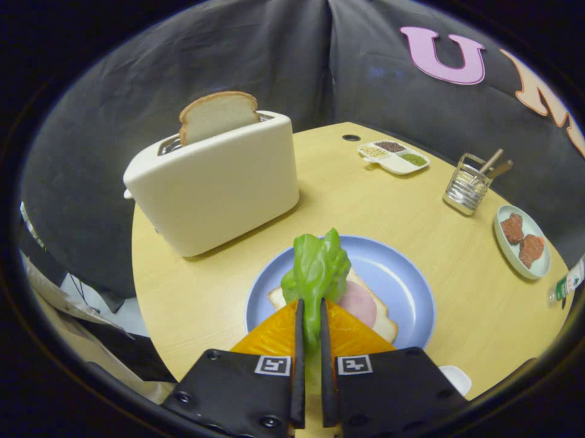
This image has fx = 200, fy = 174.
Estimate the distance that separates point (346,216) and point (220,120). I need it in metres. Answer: 0.240
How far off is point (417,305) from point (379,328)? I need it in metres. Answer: 0.058
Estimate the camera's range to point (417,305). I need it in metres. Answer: 0.173
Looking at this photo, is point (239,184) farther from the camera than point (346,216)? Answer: no
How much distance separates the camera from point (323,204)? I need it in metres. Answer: 0.335
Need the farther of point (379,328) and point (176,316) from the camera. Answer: point (176,316)
